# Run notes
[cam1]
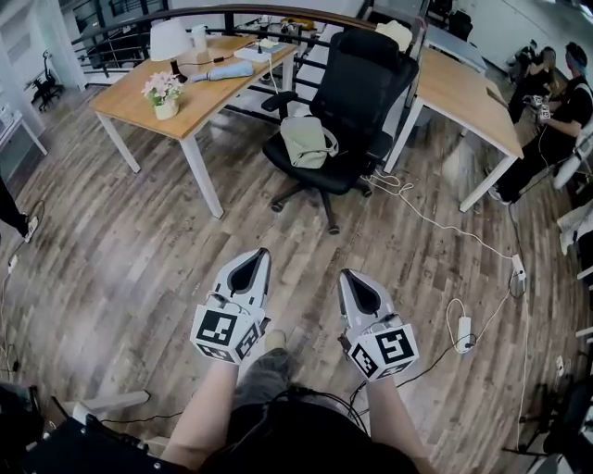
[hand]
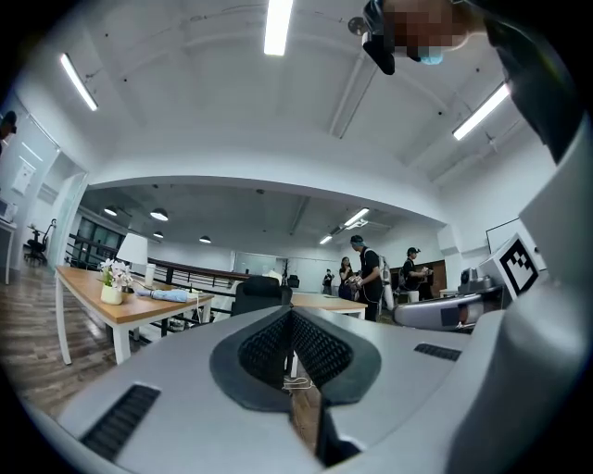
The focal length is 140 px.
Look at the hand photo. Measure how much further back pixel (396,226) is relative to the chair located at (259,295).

2.89 m.

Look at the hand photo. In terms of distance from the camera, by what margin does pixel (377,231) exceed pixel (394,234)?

0.71 m.

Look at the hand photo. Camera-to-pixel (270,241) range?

5.22 m.

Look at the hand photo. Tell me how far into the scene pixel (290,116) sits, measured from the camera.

2.03 m.

